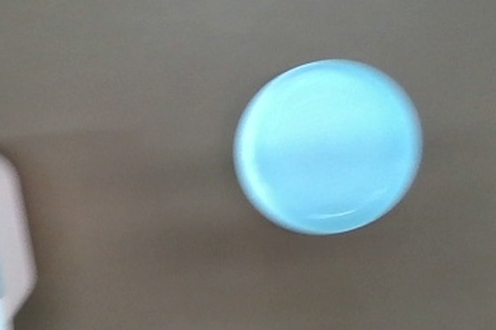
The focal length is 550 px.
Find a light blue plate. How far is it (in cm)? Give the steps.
Position in the image: (327, 136)
Opposite edges: (234, 146), (420, 146)
Apparent span = 420 - 234 = 186 px
Actual span ≈ 19.2 cm
Depth = focal length × actual span / apparent span = 550 × 19.2 / 186 = 56.8 cm
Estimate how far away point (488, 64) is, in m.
0.550
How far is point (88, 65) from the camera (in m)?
0.593
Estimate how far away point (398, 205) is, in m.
0.590
